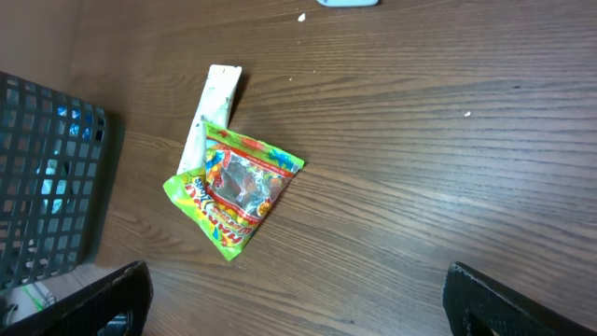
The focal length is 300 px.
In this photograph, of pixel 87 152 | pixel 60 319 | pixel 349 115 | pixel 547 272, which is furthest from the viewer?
pixel 87 152

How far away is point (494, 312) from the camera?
0.070 metres

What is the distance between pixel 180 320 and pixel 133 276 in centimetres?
48.1

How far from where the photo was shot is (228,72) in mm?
476

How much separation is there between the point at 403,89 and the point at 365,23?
103mm

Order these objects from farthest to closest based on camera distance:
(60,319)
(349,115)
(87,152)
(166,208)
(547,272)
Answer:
1. (87,152)
2. (166,208)
3. (349,115)
4. (547,272)
5. (60,319)

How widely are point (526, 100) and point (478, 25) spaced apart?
0.092m

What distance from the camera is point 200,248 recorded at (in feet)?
1.588

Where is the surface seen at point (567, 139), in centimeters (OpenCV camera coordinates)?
(23.7, -2.4, 26.1)

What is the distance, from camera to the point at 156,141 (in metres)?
0.580

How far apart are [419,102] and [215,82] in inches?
12.23

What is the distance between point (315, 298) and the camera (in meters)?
0.369

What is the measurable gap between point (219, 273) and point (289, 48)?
1.143 ft

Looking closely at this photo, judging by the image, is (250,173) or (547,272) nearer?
(547,272)

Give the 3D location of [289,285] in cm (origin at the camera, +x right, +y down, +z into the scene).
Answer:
(-0.8, 15.3, 39.0)

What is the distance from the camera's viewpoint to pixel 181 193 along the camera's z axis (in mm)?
408

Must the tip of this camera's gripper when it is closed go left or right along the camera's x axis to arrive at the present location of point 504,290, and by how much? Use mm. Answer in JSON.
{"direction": "right", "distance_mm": 50}

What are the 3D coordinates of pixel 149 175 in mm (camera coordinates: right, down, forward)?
(-280, 16, 579)

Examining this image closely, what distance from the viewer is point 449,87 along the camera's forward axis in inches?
12.45

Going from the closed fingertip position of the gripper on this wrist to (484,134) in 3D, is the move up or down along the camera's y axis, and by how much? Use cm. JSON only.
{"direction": "up", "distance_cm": 6.6}

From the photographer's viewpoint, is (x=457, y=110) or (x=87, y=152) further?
(x=87, y=152)

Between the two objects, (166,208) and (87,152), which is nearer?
(166,208)

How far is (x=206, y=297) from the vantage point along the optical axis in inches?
18.29

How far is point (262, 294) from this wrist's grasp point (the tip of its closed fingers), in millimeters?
348

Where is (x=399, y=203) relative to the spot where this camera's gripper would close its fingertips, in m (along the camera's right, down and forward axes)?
(0.114, 0.006, 0.235)

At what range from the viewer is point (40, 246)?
56.2 cm

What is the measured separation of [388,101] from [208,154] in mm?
234
